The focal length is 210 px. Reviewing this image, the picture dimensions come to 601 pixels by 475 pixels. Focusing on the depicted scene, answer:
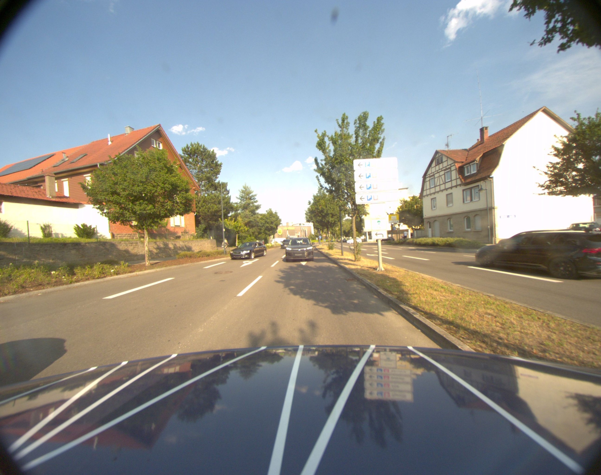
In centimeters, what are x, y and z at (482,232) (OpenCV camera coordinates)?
(1815, -77, 2115)

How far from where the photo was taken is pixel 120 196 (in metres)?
10.7

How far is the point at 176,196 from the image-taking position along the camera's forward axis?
511 inches

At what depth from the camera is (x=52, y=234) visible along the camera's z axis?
1536 centimetres

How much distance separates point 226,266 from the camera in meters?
13.7

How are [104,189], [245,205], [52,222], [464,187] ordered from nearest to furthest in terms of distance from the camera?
[104,189], [52,222], [464,187], [245,205]

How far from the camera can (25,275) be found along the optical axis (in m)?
8.32

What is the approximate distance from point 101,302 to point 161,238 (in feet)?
65.9

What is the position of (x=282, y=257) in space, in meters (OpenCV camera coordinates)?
(-1.76, 1.58, 19.23)

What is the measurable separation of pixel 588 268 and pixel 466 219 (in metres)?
20.6

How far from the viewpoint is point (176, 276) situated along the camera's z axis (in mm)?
10194

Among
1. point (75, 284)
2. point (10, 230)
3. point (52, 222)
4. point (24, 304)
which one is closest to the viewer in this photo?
point (24, 304)

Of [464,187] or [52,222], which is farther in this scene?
[464,187]

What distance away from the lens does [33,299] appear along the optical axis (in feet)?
21.8

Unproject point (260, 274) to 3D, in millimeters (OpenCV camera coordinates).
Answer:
(-1974, 1661, 10031)

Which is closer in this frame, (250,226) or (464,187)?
(464,187)

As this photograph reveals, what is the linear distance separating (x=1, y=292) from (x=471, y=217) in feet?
106

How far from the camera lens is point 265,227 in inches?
1467

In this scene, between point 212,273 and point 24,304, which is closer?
point 24,304

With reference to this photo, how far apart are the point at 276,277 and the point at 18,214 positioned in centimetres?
1913

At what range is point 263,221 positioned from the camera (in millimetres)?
35867

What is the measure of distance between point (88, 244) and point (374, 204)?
19274mm

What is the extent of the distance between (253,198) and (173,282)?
106ft
